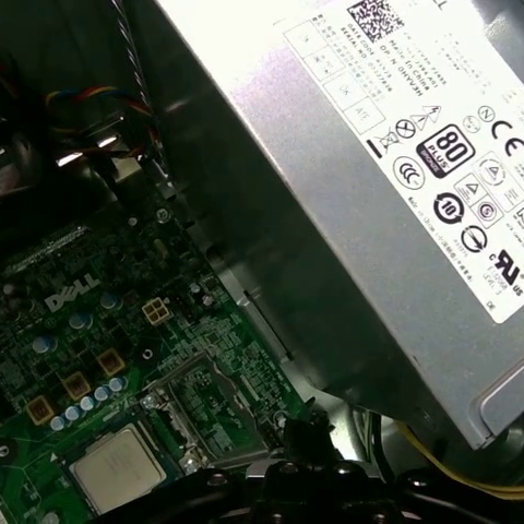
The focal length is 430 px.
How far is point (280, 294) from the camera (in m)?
0.158
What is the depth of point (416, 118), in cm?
9.4
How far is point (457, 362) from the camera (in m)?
0.085
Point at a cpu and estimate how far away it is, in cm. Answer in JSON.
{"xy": [119, 468], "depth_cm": 19.6}
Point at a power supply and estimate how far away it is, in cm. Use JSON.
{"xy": [424, 164], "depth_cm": 9.2}
